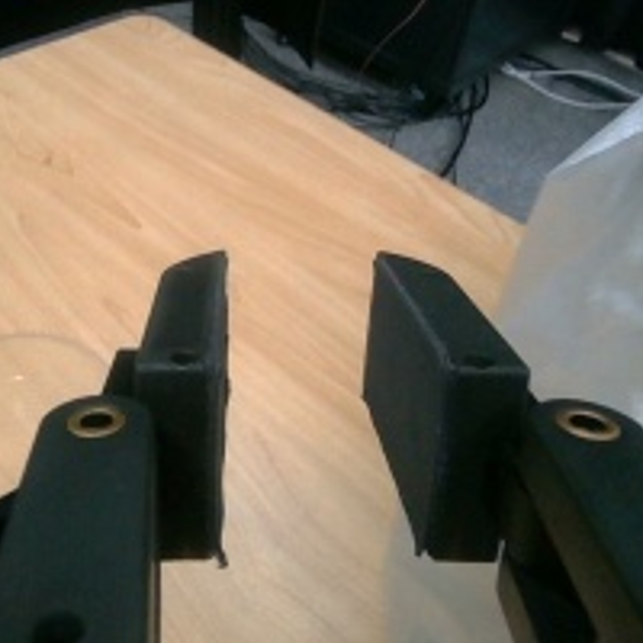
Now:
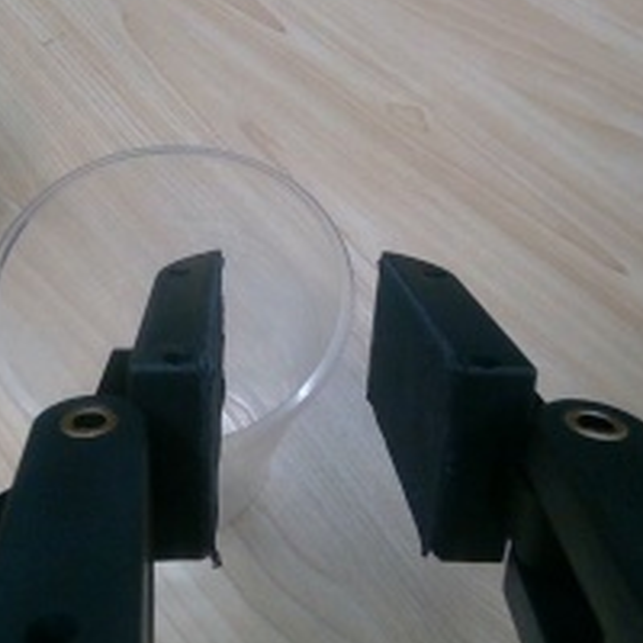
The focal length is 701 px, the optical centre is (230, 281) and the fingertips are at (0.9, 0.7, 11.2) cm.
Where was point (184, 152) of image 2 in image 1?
[60, 322]
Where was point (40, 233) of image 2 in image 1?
out of view
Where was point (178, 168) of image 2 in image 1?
[54, 334]
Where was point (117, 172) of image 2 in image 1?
[8, 338]
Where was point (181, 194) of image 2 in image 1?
[55, 353]
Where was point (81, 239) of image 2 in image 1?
out of view
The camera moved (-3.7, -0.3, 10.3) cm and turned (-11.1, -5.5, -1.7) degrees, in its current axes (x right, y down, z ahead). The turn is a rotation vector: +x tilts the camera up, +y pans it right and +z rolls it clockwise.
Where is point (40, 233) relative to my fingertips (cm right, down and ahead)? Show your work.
Same point in image 1: out of view, so can't triangulate
Depth by eye: about 14.6 cm
Right of the camera = (x - centre x) * depth / focal length = (40 - 230) * 14.6 / 701 = -4.0 cm
Down from the camera = (y - centre y) * depth / focal length = (233 - 281) * 14.6 / 701 = -1.0 cm
From the fingertips = (right, down, depth) - fingertips = (-4.0, -1.0, 14.6) - (0.9, 0.7, 11.2) = (-4.9, -1.7, 3.4) cm
Between the fingers? no
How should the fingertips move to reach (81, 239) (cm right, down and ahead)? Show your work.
Same point in image 1: out of view, so can't triangulate
Depth by eye: about 15.6 cm
Right of the camera = (x - centre x) * depth / focal length = (81 - 230) * 15.6 / 701 = -3.3 cm
Down from the camera = (y - centre y) * depth / focal length = (239 - 281) * 15.6 / 701 = -0.9 cm
From the fingertips = (right, down, depth) - fingertips = (-3.3, -0.9, 15.6) - (0.9, 0.7, 11.2) = (-4.2, -1.6, 4.4) cm
Between the fingers? no
